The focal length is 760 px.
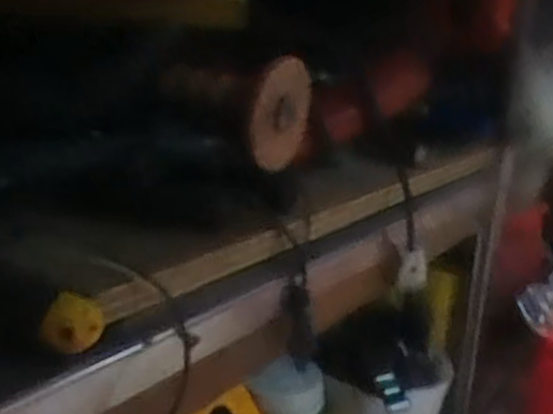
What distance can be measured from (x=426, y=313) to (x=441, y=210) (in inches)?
6.33

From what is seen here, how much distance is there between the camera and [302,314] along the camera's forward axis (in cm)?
51.7

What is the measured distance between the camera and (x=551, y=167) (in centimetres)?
120.3

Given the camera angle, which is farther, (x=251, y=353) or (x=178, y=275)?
(x=251, y=353)

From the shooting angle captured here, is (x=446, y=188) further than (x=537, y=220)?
No

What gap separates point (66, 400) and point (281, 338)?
0.599 feet

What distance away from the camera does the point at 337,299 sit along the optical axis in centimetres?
56.0

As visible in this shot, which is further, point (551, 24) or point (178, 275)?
point (551, 24)

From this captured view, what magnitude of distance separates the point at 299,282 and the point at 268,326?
0.130 ft

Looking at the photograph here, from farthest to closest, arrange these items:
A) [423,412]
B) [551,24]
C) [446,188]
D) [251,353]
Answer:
[551,24] → [423,412] → [446,188] → [251,353]

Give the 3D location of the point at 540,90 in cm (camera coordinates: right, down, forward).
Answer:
(34.3, -15.2, 97.8)

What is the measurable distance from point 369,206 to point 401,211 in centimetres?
5.9

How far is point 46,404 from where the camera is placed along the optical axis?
0.338m

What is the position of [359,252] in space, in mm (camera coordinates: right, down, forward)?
(62, 34, 570)

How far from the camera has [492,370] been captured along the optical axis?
1.039 meters

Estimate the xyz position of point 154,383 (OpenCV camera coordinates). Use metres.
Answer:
(-0.063, 0.092, 0.399)

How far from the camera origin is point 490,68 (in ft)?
2.568

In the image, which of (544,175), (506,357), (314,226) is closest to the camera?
(314,226)

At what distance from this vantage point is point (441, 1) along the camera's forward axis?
778 mm

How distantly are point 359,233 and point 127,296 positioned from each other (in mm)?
246

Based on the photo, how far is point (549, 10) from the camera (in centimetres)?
92.6

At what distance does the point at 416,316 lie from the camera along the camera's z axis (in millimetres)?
847

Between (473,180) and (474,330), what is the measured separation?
0.235m
